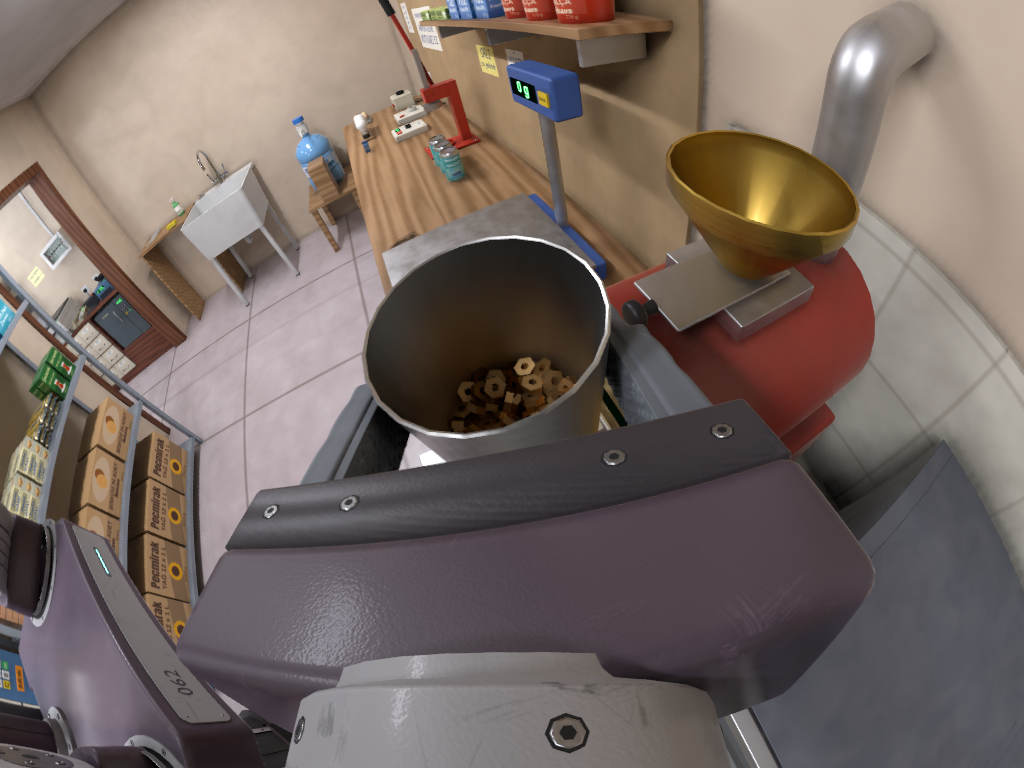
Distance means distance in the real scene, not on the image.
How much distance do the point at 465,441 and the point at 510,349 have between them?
99 millimetres

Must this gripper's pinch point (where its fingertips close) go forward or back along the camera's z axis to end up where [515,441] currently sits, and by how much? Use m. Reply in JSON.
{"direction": "back", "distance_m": 0.071}

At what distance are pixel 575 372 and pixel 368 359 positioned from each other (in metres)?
0.101

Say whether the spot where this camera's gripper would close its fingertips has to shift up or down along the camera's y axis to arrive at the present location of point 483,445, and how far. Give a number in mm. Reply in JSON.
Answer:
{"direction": "down", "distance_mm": 35}

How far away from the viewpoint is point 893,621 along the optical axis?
0.209 metres

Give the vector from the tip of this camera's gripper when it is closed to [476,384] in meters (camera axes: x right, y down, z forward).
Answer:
(-0.013, 0.018, 0.016)

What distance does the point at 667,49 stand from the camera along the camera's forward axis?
0.438 metres

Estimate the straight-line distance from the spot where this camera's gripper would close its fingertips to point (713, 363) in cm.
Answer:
19.3

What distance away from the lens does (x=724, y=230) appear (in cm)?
21.5

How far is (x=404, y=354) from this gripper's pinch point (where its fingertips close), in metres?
0.046

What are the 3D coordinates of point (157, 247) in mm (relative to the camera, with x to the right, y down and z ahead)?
(-2978, -1147, 2377)

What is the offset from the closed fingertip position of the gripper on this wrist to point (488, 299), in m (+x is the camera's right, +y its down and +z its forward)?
(-0.006, -0.020, -0.009)

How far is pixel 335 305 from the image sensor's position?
2434 mm

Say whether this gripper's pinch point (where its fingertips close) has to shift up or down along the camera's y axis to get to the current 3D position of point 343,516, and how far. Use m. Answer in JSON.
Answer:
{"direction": "down", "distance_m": 0.042}

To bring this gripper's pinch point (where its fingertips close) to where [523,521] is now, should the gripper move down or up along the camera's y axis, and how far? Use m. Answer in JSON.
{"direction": "down", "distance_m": 0.039}

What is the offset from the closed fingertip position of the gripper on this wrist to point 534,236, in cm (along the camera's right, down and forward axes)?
(5.7, -32.4, 71.9)

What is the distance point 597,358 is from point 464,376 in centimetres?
10.2

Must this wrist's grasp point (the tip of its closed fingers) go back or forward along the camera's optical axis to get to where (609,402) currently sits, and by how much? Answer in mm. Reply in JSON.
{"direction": "forward", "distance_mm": 191}

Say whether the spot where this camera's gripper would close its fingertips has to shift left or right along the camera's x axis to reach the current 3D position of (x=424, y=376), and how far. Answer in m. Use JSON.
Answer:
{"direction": "left", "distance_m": 0.033}

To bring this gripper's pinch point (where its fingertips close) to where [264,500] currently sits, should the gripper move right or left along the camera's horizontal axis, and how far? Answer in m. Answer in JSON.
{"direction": "left", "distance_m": 0.051}
